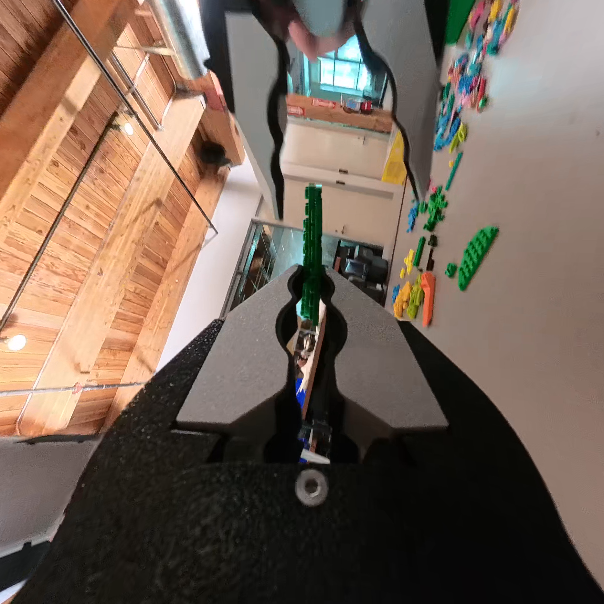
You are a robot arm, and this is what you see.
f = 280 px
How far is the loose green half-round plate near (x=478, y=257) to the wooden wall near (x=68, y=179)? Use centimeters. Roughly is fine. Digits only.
349
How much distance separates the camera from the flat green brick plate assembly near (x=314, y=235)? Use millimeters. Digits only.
134
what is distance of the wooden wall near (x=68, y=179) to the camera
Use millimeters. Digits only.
2594
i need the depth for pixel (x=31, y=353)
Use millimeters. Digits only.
2668
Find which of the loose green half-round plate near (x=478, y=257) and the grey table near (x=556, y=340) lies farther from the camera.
loose green half-round plate
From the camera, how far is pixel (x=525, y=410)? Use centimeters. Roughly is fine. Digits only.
16
